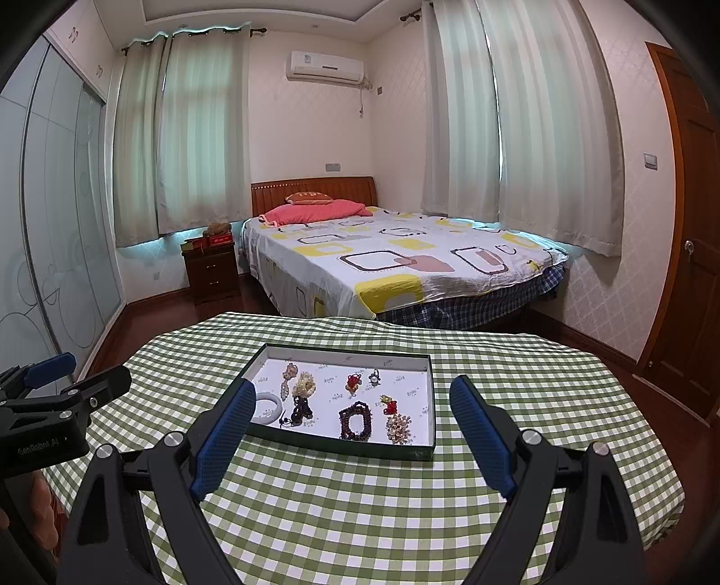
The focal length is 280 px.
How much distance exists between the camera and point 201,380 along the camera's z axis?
0.481 meters

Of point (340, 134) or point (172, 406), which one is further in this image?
point (340, 134)

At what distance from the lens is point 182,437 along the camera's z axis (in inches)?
2.67

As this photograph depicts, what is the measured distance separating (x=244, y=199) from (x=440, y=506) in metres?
2.541

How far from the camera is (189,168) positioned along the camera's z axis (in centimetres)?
189.7

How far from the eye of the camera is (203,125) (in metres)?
1.787

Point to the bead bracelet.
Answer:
(356, 419)

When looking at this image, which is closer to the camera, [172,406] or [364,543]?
[364,543]

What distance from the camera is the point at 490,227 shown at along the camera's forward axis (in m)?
1.717

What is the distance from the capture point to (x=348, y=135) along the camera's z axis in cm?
257.9

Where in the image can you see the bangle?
(269, 407)

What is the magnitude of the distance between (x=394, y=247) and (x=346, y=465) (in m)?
0.955

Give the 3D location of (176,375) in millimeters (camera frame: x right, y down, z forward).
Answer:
(-371, 142, 492)

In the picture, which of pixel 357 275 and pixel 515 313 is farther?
pixel 515 313

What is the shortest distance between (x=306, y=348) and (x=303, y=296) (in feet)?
1.780

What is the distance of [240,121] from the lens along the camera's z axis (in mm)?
1893

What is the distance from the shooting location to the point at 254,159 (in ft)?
7.307

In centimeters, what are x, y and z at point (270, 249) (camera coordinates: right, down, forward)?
(-45.5, -33.9, 150.1)

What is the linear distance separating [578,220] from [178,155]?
2992 mm
